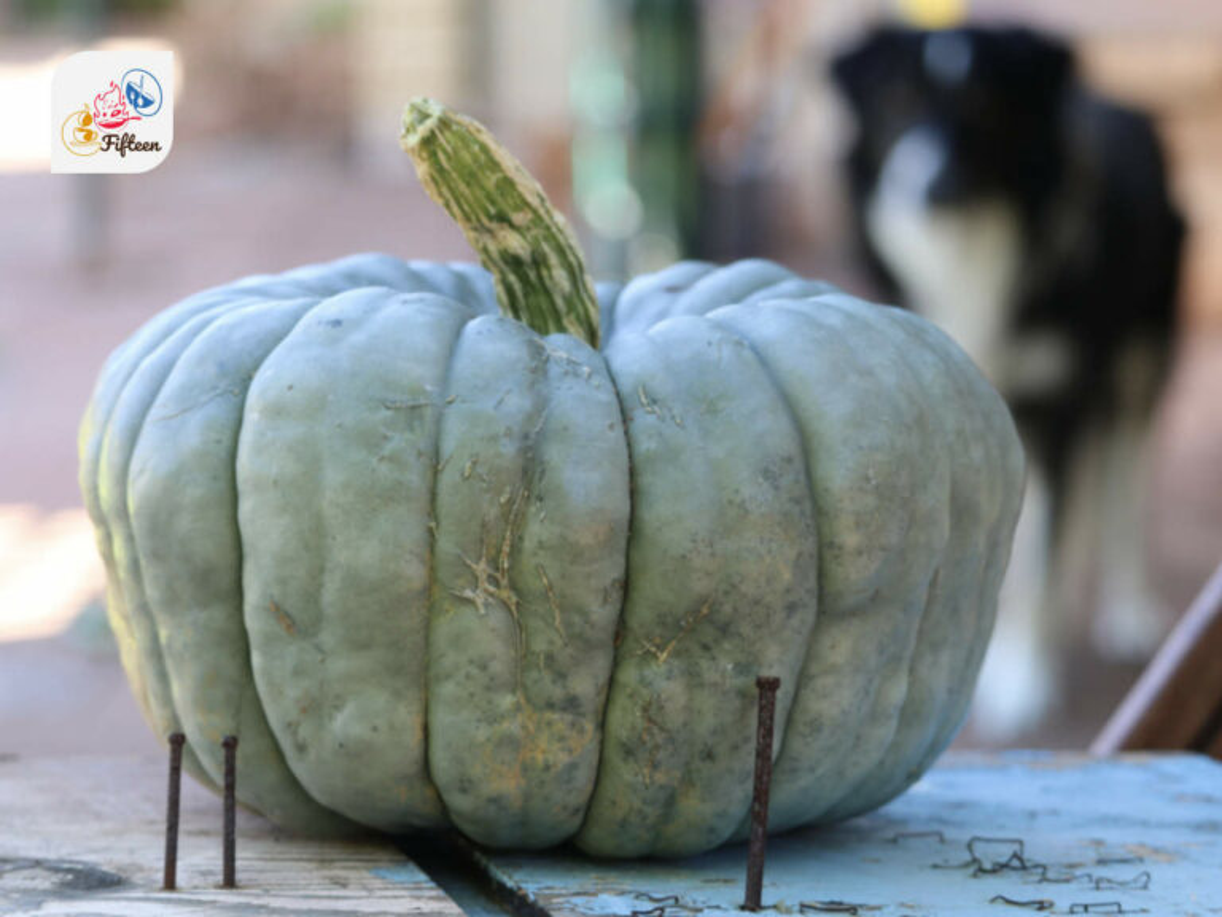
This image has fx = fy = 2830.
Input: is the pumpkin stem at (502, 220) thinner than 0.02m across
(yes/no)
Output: no
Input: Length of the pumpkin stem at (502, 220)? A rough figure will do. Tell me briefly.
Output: Estimated 0.12m.
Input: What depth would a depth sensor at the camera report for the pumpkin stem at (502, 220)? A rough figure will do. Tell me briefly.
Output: 1.07m or so.
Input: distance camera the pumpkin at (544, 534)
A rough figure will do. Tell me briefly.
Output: 0.99m or so.
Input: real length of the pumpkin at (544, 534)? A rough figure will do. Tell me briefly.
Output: I'd say 0.33m.
